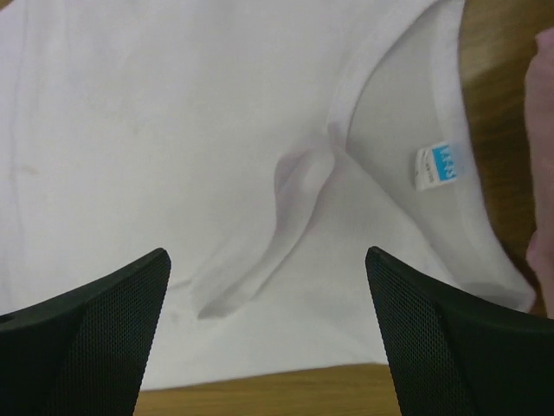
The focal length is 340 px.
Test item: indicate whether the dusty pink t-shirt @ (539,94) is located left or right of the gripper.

Right, judging by the image.

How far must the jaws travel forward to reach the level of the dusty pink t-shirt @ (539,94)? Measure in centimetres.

That'd be 8.5 centimetres.

